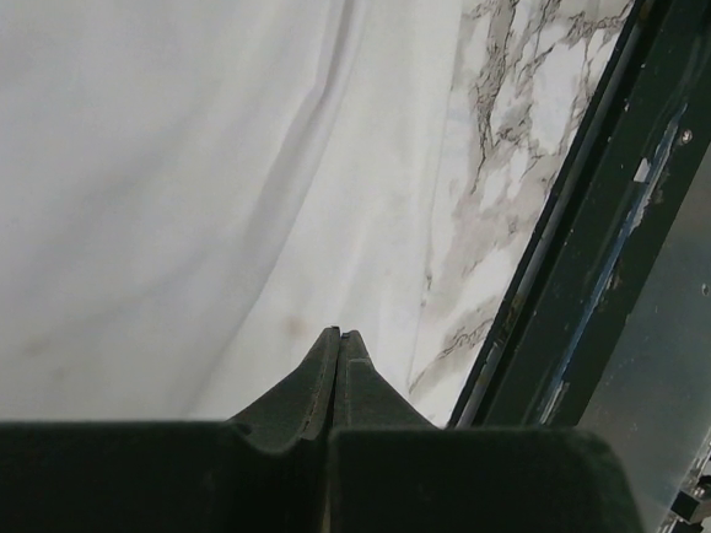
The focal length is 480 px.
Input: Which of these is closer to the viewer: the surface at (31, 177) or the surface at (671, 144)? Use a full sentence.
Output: Of the surface at (31, 177) and the surface at (671, 144), nearest the camera position is the surface at (31, 177).
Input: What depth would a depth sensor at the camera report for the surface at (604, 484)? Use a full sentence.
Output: Measured from the camera, the surface at (604, 484) is 1.2in away.
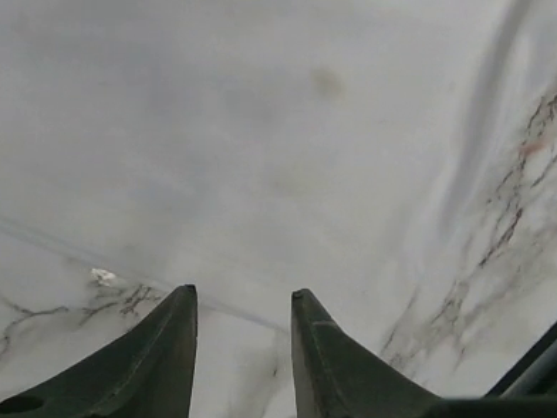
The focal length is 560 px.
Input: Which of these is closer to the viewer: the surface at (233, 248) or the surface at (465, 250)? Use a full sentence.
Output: Of the surface at (233, 248) and the surface at (465, 250), nearest the camera position is the surface at (233, 248).
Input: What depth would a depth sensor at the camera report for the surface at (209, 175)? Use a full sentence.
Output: Measured from the camera, the surface at (209, 175) is 7.6in away.
